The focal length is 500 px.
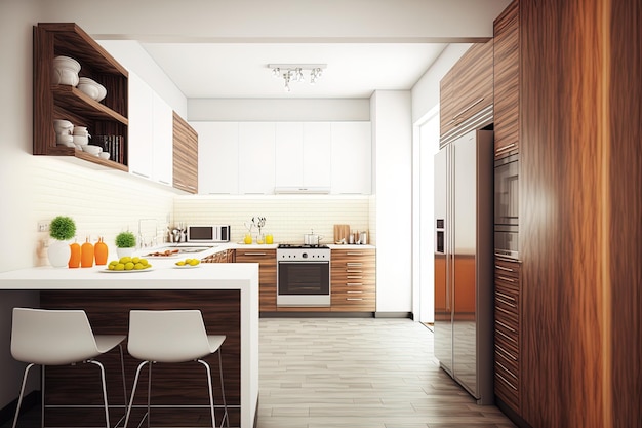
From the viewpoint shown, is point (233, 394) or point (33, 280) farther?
point (233, 394)

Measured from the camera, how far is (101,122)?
4016 mm

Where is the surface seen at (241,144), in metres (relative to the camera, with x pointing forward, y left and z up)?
(6.75, 1.07, 0.94)

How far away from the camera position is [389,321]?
248 inches

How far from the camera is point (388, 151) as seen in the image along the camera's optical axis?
6.45 metres

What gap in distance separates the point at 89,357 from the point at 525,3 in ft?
10.2

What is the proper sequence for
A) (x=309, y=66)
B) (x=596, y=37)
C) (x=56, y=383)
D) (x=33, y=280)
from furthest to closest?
(x=309, y=66) → (x=56, y=383) → (x=33, y=280) → (x=596, y=37)

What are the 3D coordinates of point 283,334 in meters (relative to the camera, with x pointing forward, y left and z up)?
(5.53, 0.41, -1.32)

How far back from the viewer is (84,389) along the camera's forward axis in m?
3.21

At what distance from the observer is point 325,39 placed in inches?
140

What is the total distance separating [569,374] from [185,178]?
15.3ft

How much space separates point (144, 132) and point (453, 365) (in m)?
3.22

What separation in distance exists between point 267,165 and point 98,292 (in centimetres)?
384

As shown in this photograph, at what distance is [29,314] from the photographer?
2498 millimetres

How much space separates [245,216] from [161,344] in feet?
15.4

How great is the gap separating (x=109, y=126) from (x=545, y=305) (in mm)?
3382

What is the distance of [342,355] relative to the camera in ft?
15.2

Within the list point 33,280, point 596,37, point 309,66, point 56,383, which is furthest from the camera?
point 309,66

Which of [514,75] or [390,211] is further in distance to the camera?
[390,211]

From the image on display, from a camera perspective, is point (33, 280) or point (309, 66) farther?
point (309, 66)

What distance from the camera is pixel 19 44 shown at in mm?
3133

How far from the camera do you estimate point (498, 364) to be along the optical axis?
11.0 ft

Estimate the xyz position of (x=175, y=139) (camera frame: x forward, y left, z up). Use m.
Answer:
(5.56, 1.60, 0.83)
